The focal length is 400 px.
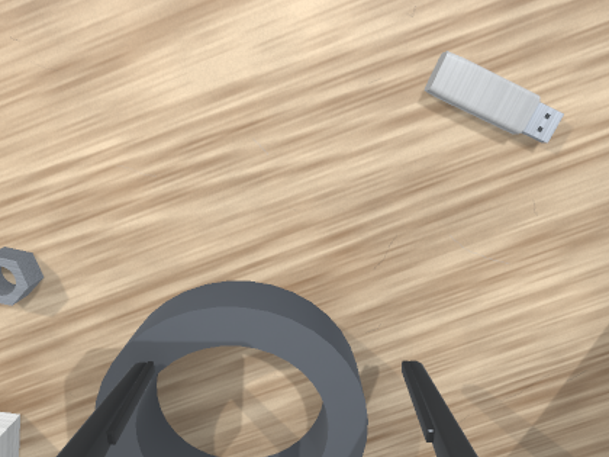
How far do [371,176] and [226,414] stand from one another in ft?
0.42

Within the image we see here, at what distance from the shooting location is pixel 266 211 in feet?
0.53

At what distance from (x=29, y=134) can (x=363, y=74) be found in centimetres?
12.9

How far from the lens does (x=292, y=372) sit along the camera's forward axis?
0.18m

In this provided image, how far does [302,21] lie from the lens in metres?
0.14

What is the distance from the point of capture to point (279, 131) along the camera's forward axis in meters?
0.15

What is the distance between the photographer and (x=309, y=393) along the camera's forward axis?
186 mm

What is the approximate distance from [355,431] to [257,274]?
0.244 ft

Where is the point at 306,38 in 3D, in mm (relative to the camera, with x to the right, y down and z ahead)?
(1, -70, 145)

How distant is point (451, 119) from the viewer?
0.15 m

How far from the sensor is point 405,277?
17.1 cm

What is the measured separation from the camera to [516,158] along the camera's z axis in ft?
0.52

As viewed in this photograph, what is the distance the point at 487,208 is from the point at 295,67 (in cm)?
9.6

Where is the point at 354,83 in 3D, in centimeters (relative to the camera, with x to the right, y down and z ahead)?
(1.9, -5.5, 14.9)
